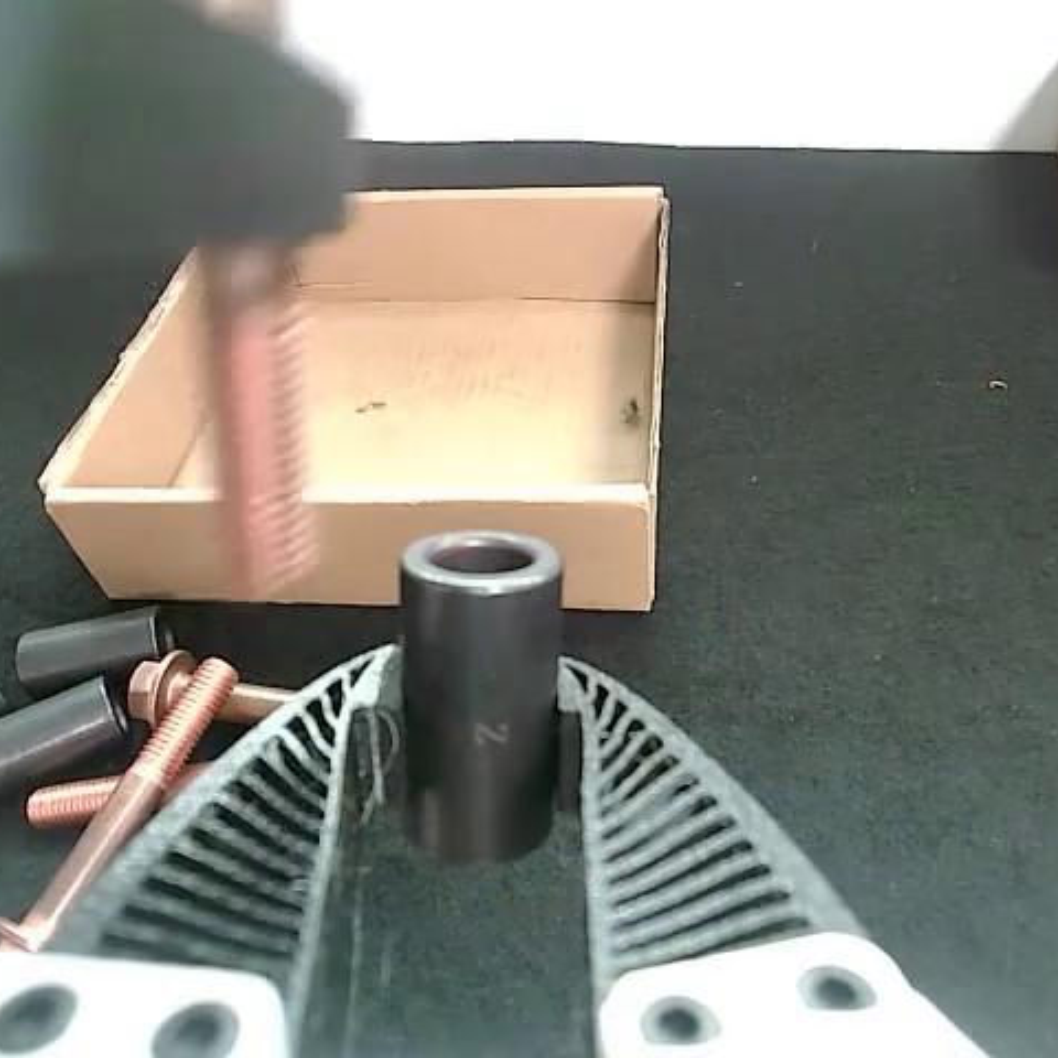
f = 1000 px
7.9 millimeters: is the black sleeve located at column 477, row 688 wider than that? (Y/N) Y
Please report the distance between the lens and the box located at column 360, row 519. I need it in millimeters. That's 253 millimeters.
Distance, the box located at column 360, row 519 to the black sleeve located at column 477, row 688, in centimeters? Roughly 14.4 centimeters.
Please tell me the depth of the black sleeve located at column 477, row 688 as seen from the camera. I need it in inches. That's 4.5 inches.
